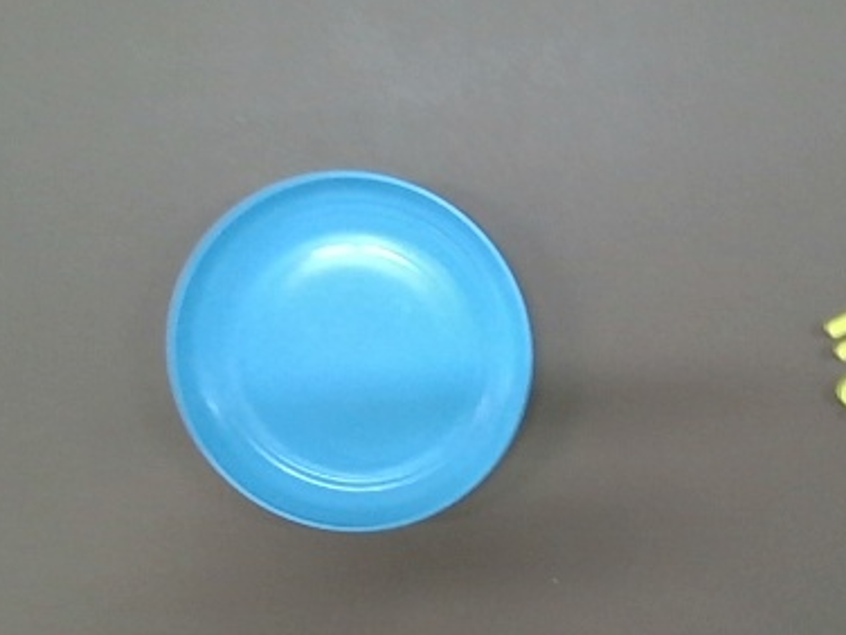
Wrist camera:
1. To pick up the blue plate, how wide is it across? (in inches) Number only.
7.8
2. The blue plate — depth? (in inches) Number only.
19.4
